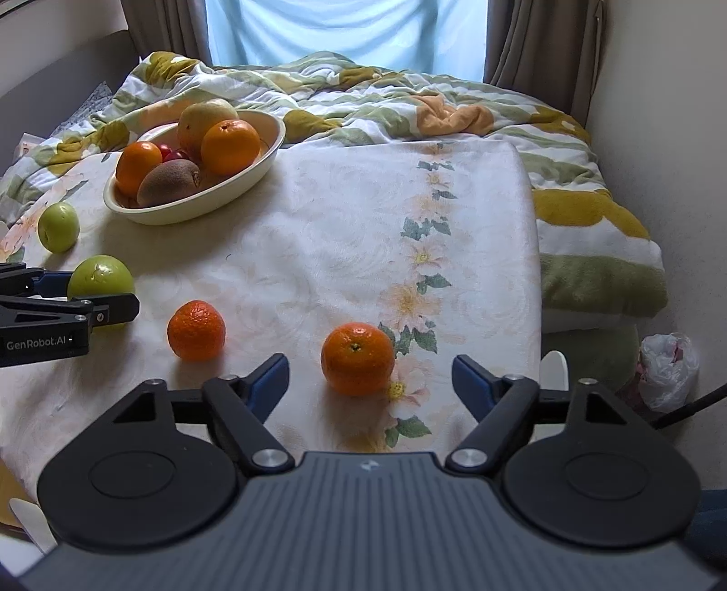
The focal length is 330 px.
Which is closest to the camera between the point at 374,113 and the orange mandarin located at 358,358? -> the orange mandarin located at 358,358
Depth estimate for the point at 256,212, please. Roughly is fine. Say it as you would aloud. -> twenty-six centimetres
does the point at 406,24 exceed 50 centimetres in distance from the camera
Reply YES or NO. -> YES
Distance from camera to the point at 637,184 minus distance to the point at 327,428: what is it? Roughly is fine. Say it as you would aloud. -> fifty centimetres
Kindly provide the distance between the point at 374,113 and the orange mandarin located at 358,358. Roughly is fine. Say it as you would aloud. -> sixty-six centimetres
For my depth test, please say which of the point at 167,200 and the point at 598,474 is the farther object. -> the point at 167,200
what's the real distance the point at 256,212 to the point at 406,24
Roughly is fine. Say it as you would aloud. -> one hundred thirty-four centimetres
